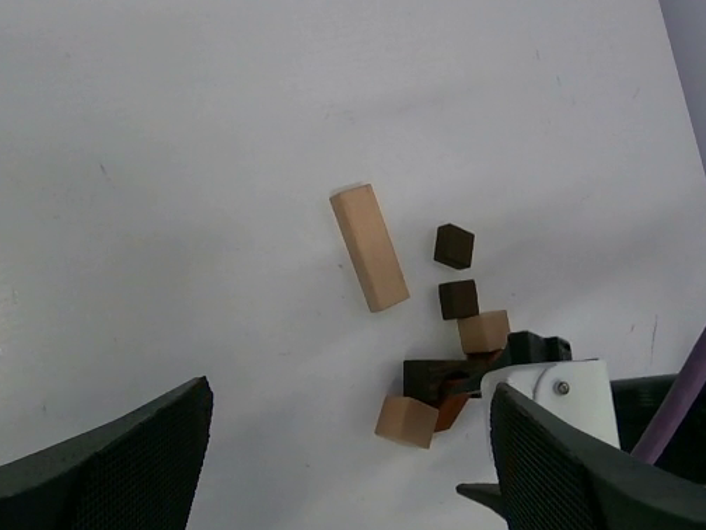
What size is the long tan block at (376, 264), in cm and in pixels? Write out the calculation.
Real size ≈ 9.0 cm
Opposite edges: (349, 189), (391, 306)
Size in pixels = √((391 − 349)² + (306 − 189)²) = 124 px
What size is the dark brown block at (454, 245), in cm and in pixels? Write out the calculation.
Real size ≈ 3.4 cm
Opposite edges: (451, 266), (457, 226)
Size in pixels = √((457 − 451)² + (266 − 226)²) = 40 px
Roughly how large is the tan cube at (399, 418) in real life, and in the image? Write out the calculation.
Real size ≈ 4.2 cm
Opposite edges: (380, 413), (435, 429)
Size in pixels = √((435 − 380)² + (429 − 413)²) = 57 px
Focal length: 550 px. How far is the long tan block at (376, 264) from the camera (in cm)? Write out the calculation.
Distance = focal length × real size / size in pixels = 550 × 9.0 / 124 = 39.9 cm
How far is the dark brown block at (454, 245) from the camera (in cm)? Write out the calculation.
Distance = focal length × real size / size in pixels = 550 × 3.4 / 40 = 46.8 cm
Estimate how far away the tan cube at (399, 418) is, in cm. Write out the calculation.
Distance = focal length × real size / size in pixels = 550 × 4.2 / 57 = 40.5 cm
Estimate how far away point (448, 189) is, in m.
0.47
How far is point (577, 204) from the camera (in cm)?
56.6
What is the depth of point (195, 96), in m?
0.35
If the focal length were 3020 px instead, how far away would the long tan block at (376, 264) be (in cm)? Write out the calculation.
Distance = focal length × real size / size in pixels = 3020 × 9.0 / 124 = 219.2 cm
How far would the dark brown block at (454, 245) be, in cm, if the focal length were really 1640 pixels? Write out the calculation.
Distance = focal length × real size / size in pixels = 1640 × 3.4 / 40 = 139.4 cm
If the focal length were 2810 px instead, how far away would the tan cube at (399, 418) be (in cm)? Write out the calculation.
Distance = focal length × real size / size in pixels = 2810 × 4.2 / 57 = 207.1 cm
